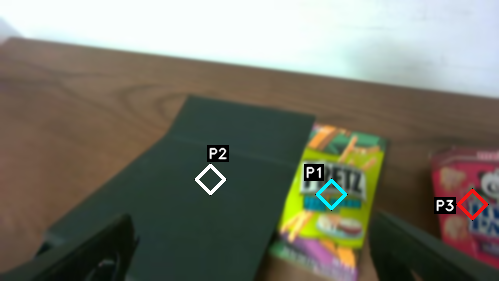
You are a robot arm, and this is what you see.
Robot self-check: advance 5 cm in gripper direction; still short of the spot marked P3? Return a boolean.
True
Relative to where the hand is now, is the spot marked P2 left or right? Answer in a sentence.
Aligning the TCP with the spot marked P2 requires a shift to the left.
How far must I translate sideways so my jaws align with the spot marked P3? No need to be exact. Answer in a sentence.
The lateral shift required before the jaws line up with the spot marked P3 is 18 cm to the right.
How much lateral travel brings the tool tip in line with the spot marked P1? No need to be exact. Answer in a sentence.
The side offset from the fingertips to the spot marked P1 works out to 8 cm to the right.
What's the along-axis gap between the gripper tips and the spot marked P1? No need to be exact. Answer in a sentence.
Depth-wise, along the approach, the spot marked P1 lies in front of the fingers by 13 cm.
